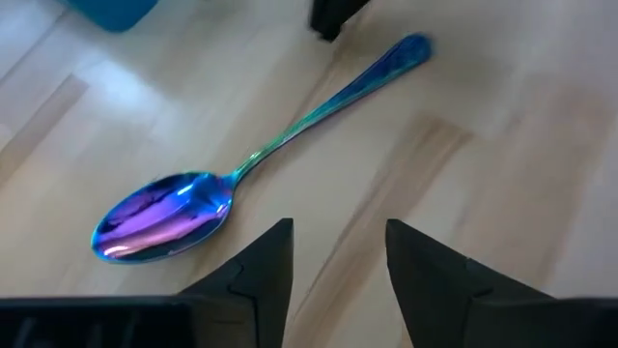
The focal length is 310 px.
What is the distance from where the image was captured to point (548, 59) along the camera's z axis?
17.1cm

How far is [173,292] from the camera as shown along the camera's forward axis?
6.43 inches

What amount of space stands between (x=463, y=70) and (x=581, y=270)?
115 mm

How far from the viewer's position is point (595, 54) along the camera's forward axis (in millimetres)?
168

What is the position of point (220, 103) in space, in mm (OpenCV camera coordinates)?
(-57, -45, 194)

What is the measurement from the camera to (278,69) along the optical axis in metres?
0.196

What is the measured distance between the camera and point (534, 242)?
5.70 inches

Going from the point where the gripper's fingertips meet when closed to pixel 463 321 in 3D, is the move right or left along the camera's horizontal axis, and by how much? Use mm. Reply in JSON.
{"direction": "right", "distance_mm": 20}

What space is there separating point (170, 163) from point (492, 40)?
20.3 centimetres

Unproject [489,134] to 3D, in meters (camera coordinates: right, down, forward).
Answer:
(0.093, -0.022, 0.163)

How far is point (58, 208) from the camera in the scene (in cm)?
18.8

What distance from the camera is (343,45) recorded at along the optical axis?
0.194 m

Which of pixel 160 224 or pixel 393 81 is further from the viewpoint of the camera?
pixel 393 81

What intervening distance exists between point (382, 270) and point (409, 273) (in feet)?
0.231

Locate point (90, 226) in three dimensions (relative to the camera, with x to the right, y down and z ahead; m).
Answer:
(-0.130, 0.029, 0.182)

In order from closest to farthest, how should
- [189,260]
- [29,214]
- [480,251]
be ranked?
[480,251] < [189,260] < [29,214]

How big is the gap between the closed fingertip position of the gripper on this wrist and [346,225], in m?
0.052

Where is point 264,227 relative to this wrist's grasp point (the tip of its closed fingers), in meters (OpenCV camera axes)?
(-0.035, 0.008, 0.057)

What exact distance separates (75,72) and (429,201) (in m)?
0.249

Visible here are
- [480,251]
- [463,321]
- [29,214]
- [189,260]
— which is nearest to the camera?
[463,321]

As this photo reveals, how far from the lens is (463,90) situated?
0.173 metres

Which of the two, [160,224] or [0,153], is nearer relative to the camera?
[160,224]

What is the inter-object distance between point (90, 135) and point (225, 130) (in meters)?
0.092

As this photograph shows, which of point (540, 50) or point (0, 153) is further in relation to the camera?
point (0, 153)

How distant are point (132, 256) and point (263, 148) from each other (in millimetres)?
85

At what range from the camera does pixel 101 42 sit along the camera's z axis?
0.224 metres

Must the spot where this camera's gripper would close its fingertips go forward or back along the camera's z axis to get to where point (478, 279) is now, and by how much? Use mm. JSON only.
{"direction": "back", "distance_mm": 45}
